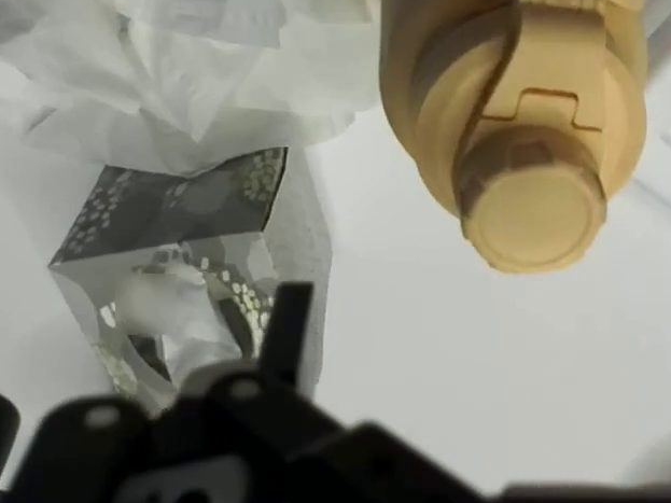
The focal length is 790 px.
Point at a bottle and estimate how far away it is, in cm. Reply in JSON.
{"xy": [516, 49], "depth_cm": 20.9}
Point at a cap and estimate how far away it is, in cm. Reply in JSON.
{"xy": [537, 219], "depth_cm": 21.3}
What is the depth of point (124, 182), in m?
0.436
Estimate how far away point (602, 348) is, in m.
0.587
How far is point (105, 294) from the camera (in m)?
0.394
